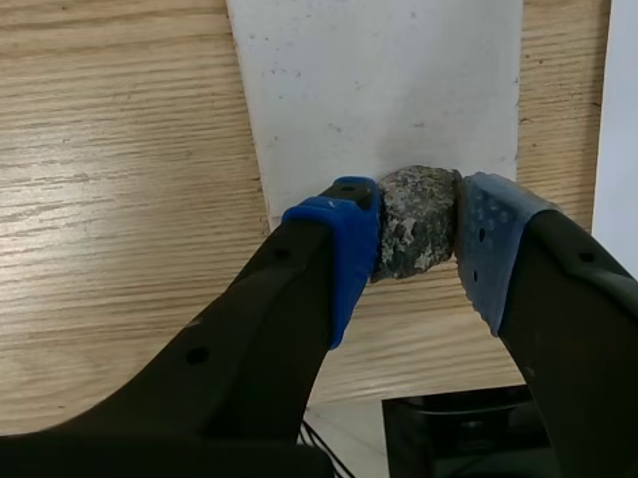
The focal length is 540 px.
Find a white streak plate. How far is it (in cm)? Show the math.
Pixel: (374, 26)
Edge pixels: (236, 45), (520, 45)
Apparent size = 520 − 236 = 284 px
Actual size ≈ 5.9 cm
Distance = focal length × actual size / apparent size = 540 × 5.9 / 284 = 11.2 cm
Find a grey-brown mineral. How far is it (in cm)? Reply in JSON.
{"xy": [417, 218], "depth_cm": 13.8}
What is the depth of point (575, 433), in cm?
10.3
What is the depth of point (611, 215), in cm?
14.6
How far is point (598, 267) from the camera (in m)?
0.101
